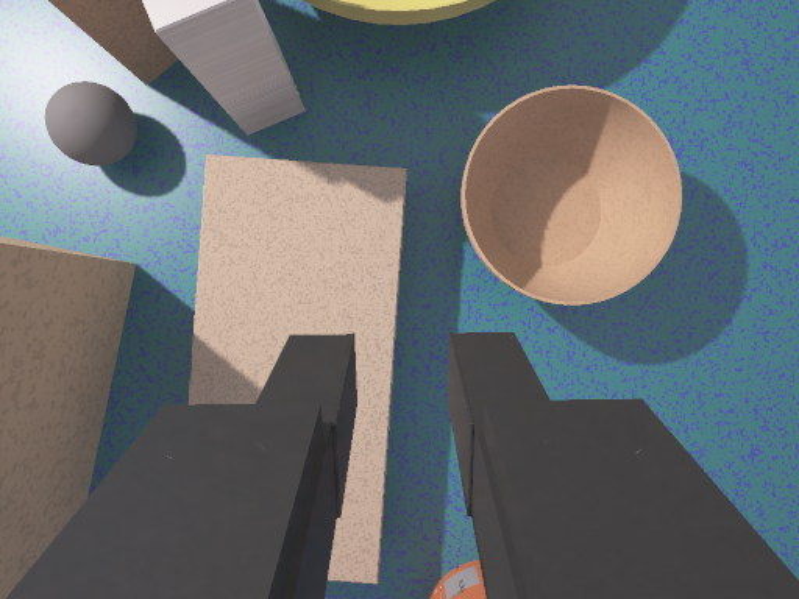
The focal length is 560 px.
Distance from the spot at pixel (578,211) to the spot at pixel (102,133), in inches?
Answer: Approximately 10.0 in
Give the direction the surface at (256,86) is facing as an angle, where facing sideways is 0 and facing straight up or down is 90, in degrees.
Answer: Approximately 0°
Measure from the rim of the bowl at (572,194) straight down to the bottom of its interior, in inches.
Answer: Approximately 1.8 in
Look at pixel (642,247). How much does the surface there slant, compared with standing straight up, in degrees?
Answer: Approximately 18°
